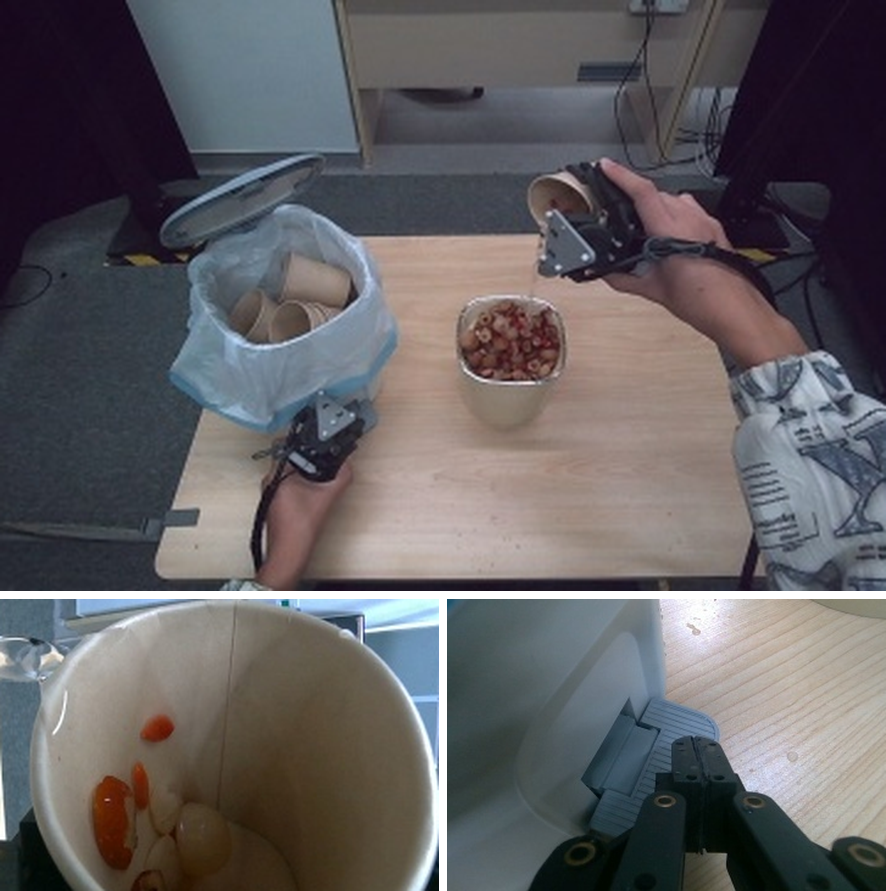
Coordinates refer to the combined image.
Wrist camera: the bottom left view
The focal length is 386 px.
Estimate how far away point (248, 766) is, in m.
0.149
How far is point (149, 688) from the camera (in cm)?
11.4
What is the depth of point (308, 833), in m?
0.127
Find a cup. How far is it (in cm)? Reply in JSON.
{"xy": [231, 784], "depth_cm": 15.7}
